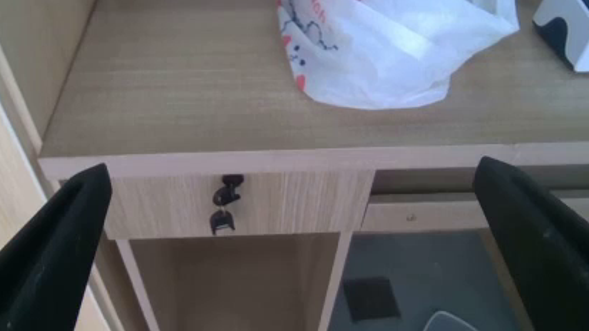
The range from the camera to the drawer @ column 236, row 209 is 48.5 centimetres.
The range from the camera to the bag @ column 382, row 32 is 42.0 centimetres.
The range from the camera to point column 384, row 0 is 42.2 centimetres.
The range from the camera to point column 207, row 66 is 50.8 centimetres.
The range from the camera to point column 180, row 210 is 48.1 centimetres.
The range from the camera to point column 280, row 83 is 49.5 centimetres.
